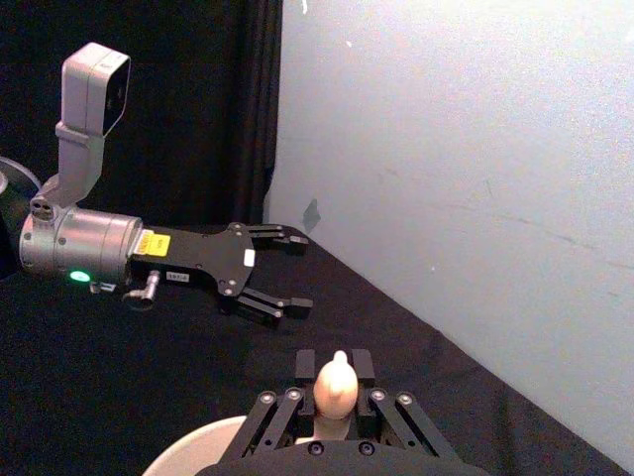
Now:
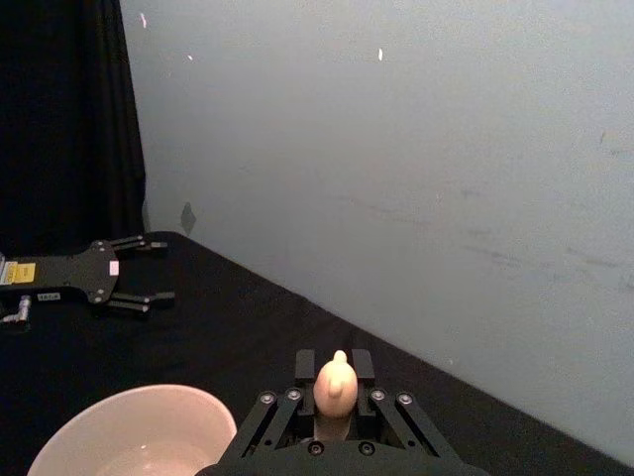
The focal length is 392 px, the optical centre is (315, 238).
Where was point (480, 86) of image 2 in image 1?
out of view
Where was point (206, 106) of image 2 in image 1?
[355, 100]
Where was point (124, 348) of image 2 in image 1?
[243, 351]
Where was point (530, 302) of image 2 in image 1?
out of view
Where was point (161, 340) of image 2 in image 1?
[282, 350]
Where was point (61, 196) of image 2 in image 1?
[195, 178]
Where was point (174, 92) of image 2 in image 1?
[321, 83]
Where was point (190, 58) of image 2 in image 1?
[346, 47]
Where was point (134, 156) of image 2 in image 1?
[266, 146]
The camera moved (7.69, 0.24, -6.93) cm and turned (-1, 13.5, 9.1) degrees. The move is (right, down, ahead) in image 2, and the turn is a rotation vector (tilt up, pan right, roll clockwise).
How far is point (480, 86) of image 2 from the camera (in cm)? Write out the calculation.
Same point in image 1: out of view, so can't triangulate
Depth by eye ≈ 38.4 cm
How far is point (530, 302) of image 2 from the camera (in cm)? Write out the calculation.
Same point in image 1: out of view, so can't triangulate
Depth by eye ≈ 39.5 cm
